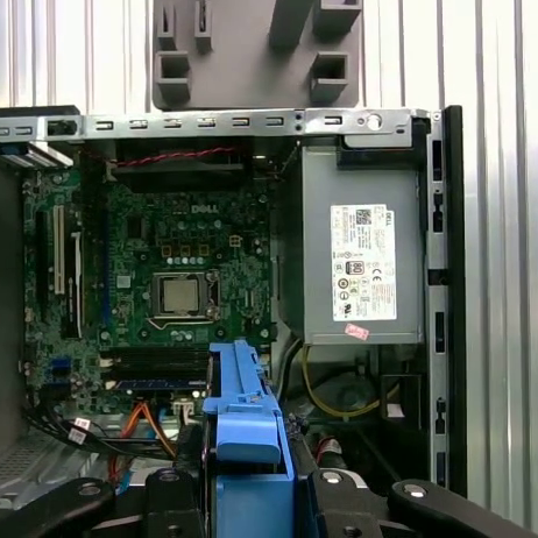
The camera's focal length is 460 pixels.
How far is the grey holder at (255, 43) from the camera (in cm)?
46.0
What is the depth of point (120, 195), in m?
0.454
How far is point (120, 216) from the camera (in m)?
0.454
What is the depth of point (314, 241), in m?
0.309
